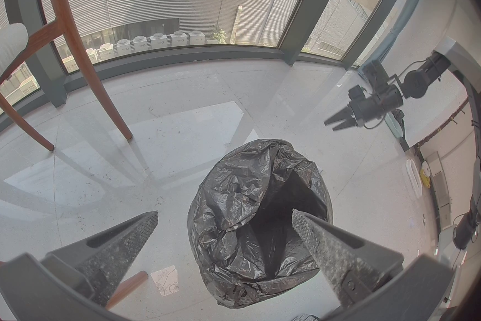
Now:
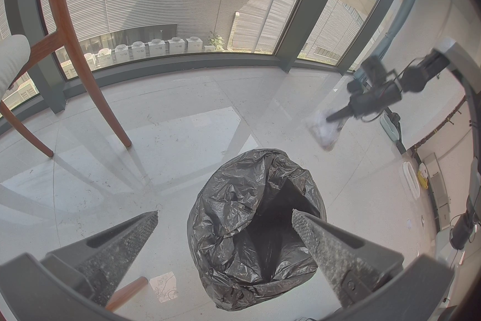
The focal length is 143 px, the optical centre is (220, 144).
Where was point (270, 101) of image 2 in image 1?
[274, 94]
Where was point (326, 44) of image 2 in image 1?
[331, 39]
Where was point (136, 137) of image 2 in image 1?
[137, 129]
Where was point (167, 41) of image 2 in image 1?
[169, 35]
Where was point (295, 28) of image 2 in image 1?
[299, 20]
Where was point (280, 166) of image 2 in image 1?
[285, 158]
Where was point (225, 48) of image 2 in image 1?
[228, 42]
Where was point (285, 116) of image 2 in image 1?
[288, 109]
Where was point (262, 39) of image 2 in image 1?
[265, 33]
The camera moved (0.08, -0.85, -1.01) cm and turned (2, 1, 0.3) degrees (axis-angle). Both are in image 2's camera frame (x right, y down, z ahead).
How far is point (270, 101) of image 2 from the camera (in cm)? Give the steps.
Same point in image 1: (274, 94)
Lens distortion: small
Corrected for the turn = (274, 94) rotated by (-2, -1, -0.3) degrees = (270, 100)
Shift in y = 100 - 101 = -1 px, too small to triangulate
Depth by eye ~ 72.4 cm
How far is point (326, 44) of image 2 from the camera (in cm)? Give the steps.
Same point in image 1: (331, 39)
Lens distortion: too large to triangulate
Depth by eye ~ 104.1 cm
